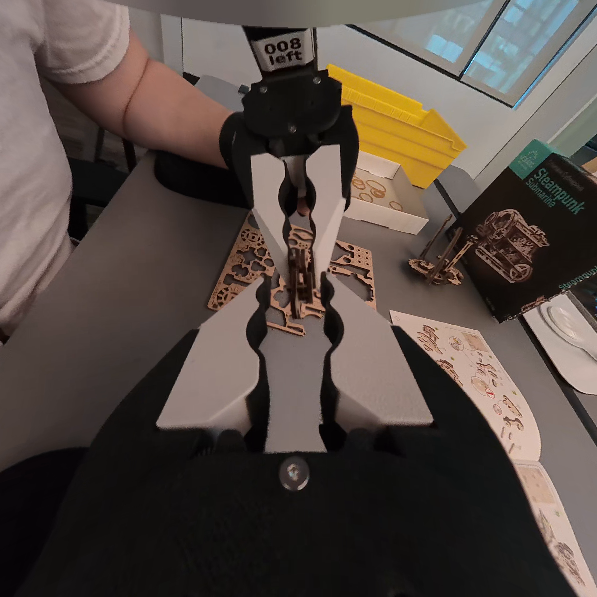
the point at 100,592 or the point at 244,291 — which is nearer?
the point at 100,592

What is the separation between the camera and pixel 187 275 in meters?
0.254

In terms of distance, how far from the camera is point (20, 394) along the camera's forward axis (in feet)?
0.535

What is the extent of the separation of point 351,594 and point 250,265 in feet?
0.869

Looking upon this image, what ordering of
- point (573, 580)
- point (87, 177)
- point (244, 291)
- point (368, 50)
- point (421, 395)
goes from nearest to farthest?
point (421, 395), point (244, 291), point (573, 580), point (87, 177), point (368, 50)

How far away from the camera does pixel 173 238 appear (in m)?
0.275

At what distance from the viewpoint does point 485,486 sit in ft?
0.169

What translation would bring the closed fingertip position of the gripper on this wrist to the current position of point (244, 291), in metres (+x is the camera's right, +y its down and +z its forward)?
(-0.024, 0.010, -0.036)

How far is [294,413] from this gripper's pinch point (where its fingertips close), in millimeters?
123

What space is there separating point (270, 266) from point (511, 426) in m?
0.298

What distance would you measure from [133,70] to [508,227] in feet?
1.714

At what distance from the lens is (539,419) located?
0.941 ft

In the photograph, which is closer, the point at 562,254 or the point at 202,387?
the point at 202,387

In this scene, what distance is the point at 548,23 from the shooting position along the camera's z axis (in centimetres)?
213.8

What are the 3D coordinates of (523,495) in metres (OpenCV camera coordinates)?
(0.045, 0.040, 0.050)

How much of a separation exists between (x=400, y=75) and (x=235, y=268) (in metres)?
3.061

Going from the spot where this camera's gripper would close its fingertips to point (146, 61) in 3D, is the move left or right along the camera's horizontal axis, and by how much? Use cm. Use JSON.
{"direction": "left", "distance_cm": 17.7}

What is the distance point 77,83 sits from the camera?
25.9 cm

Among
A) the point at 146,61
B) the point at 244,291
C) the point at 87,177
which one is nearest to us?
the point at 244,291

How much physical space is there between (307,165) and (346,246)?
0.189 metres

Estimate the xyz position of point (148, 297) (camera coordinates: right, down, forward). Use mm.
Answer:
(-137, -1, 228)

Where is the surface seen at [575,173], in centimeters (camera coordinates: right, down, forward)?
(33.1, -15.0, 30.0)

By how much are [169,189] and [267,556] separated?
0.365m

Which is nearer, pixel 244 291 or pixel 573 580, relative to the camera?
pixel 244 291

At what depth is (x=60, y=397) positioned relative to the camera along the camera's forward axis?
0.169 meters

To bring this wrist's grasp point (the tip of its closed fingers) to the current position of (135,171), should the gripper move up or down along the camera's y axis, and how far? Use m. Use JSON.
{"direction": "up", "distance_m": 0.146}

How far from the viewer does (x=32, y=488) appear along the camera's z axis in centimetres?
13.0
